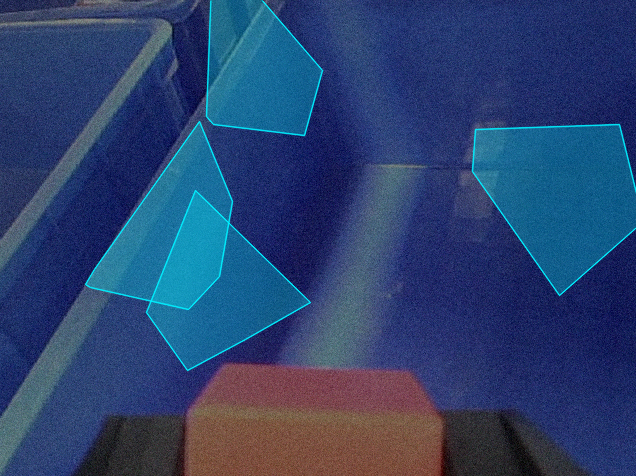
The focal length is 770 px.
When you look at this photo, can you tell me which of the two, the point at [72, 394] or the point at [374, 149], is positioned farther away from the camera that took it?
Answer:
point at [374, 149]
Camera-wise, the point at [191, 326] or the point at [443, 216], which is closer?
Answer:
point at [191, 326]
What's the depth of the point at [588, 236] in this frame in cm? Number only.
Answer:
57.6
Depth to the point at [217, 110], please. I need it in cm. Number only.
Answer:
50.7
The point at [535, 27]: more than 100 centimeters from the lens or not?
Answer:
No
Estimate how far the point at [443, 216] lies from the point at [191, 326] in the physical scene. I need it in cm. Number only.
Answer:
24.7
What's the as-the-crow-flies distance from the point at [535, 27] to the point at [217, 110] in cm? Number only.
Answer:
23.9
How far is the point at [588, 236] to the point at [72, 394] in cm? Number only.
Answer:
38.8
